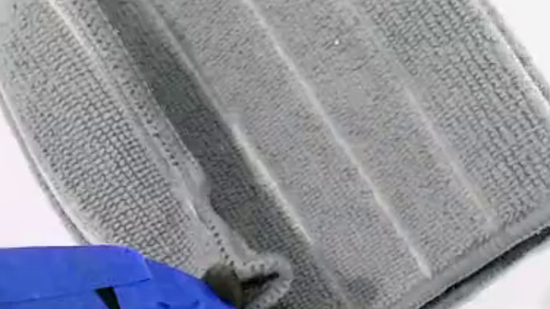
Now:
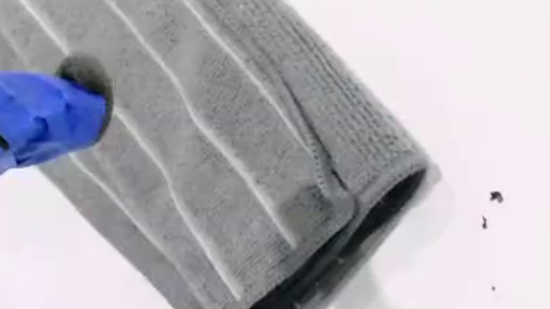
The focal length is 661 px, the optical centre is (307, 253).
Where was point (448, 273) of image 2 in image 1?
out of view
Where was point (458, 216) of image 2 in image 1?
out of view
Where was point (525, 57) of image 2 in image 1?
out of view
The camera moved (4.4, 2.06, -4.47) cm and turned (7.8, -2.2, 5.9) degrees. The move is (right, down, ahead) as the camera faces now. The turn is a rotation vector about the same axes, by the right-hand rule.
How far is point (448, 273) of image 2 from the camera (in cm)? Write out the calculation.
In image 1: out of view, so can't triangulate
Depth ≈ 20.8 cm
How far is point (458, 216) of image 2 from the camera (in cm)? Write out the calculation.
In image 1: out of view, so can't triangulate
Depth ≈ 20.4 cm
